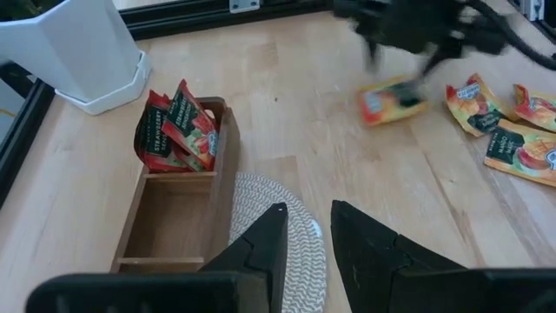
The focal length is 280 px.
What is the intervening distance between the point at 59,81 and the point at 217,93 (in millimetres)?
191

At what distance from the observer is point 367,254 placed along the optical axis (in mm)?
70

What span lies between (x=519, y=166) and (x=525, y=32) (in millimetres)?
239

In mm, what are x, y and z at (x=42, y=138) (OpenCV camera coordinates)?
(-321, -28, 375)

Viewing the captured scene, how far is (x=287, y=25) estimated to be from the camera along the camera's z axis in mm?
456

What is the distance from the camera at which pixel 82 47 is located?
315 mm

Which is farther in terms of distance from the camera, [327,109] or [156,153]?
[327,109]

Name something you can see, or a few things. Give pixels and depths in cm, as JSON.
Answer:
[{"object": "wooden tray", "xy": [130, 235], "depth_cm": 22.9}, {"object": "round woven mat", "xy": [302, 250], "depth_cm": 25.9}]

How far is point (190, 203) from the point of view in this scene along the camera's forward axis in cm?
29.0

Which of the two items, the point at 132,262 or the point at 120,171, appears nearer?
the point at 132,262

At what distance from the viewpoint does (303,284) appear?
9.61 inches

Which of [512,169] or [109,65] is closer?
[512,169]

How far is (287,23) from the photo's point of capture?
46.1cm

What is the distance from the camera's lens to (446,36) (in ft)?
0.86

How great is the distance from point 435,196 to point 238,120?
0.24m

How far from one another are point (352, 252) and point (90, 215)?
0.32m

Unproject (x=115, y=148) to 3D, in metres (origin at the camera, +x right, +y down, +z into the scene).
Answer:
(-0.208, -0.014, 0.353)

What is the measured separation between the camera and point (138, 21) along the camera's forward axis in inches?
19.00
